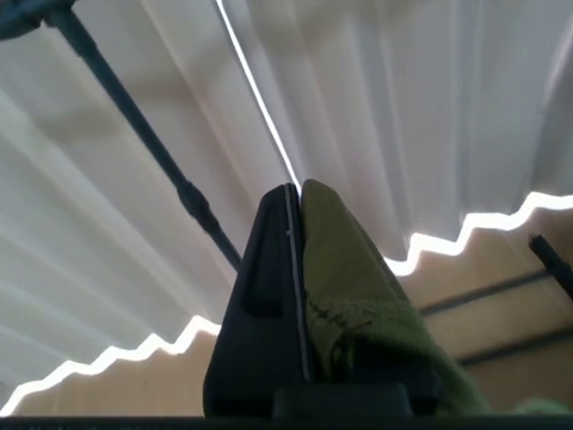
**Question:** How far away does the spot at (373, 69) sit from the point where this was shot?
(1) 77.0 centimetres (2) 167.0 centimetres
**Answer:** 1

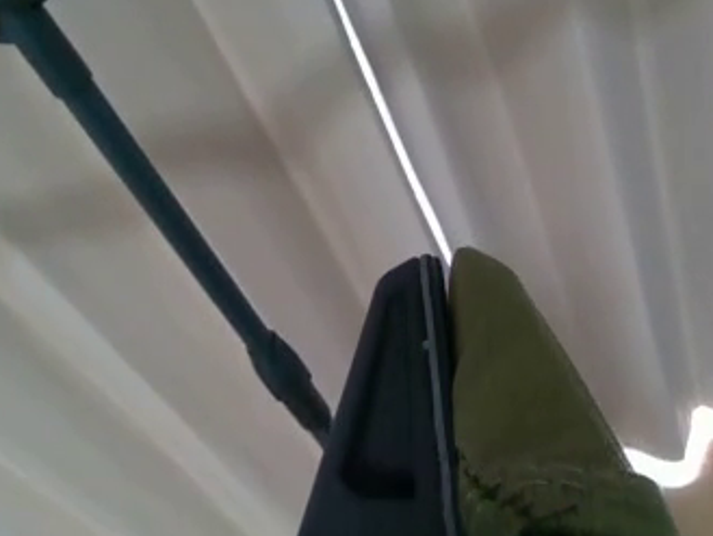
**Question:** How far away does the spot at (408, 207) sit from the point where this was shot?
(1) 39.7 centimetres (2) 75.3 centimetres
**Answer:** 2

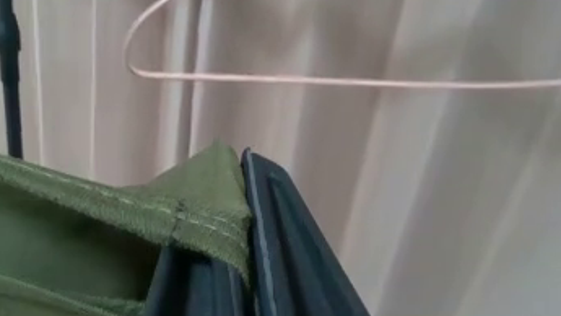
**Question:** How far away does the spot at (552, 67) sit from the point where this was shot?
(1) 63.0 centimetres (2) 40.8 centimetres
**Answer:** 1

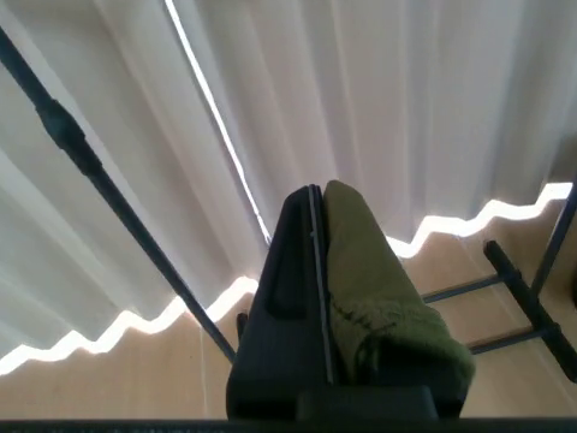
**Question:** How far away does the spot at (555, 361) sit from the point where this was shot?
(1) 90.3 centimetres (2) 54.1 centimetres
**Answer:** 1

